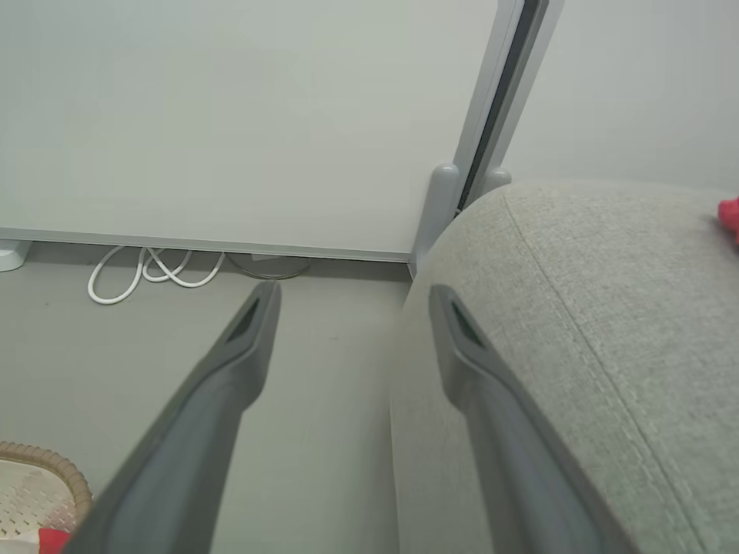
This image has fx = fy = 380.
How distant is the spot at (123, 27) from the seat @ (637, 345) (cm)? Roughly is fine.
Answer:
55 cm
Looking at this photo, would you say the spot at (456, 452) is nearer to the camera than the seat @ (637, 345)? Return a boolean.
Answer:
false
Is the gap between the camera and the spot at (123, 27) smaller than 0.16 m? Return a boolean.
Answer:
false
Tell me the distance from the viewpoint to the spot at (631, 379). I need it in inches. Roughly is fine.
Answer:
6 in
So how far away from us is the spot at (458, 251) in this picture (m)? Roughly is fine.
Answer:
0.27 m
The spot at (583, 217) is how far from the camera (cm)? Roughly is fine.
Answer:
23 cm
